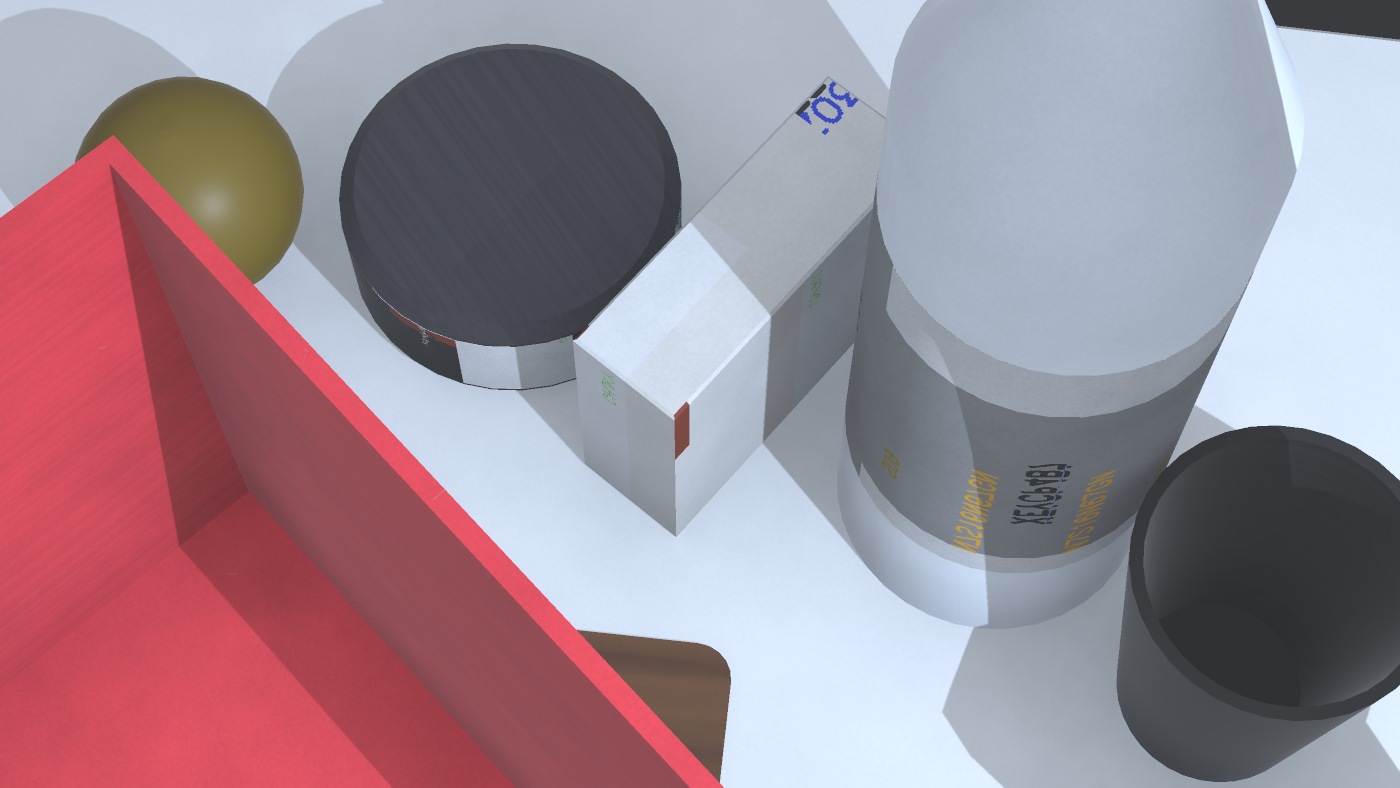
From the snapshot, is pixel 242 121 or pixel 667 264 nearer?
pixel 667 264

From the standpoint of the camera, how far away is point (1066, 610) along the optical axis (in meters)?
0.63

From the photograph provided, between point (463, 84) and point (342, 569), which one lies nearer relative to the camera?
point (342, 569)

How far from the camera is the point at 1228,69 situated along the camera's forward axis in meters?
0.43

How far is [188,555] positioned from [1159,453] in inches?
9.39

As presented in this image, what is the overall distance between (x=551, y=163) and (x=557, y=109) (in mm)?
15

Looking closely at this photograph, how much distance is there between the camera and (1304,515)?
1.903ft

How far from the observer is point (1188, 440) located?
64.7 cm

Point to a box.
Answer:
[733,313]

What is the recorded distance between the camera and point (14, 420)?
0.53 meters

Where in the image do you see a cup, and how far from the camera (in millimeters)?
(1259, 600), 617 millimeters

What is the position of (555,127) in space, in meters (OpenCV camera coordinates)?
(-0.036, -0.067, 0.643)

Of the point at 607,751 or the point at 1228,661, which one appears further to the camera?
the point at 1228,661

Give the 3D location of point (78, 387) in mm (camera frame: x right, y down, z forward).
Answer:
(-130, -1, 537)

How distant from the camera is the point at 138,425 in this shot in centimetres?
56.9

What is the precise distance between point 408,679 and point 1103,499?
0.17 metres

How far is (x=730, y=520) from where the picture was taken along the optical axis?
0.64 metres

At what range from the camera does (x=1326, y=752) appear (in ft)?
2.02

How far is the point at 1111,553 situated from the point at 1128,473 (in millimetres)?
60
